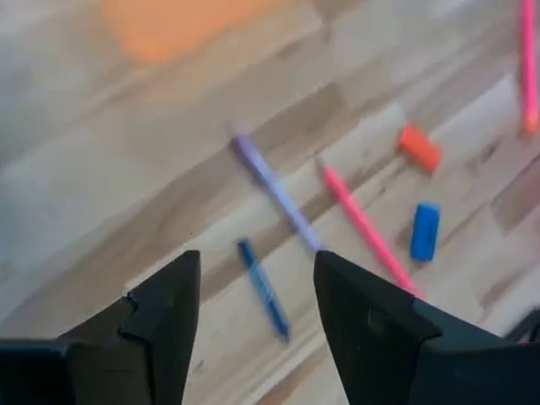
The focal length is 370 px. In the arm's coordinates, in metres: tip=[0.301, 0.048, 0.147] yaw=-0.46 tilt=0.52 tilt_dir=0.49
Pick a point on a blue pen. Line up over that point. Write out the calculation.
Blue pen: at (259, 280)
Going straight down, the gripper lands at: (174, 248)
Offset right in the picture ≈ 0.066 m
Offset up in the picture ≈ -0.025 m
Picture right, in the arm's axes = (cos(yaw), sin(yaw)) = (cos(-0.46), sin(-0.46)) = (0.896, -0.444)
Picture up, in the arm's axes = (-sin(yaw), cos(yaw)) = (0.444, 0.896)
Move = offset right × picture right + offset up × picture up = 0.066 × (0.896, -0.444) + (-0.025) × (0.444, 0.896) = (0.048, -0.052) m
New position = tip + move = (0.301, 0.048) + (0.048, -0.052) = (0.349, -0.004) m
Distance to move = √(0.048² + (-0.052)²) = 0.071 m
Lined up to begin with (within 0.02 m)? 0.071 ≥ 0.02, so no
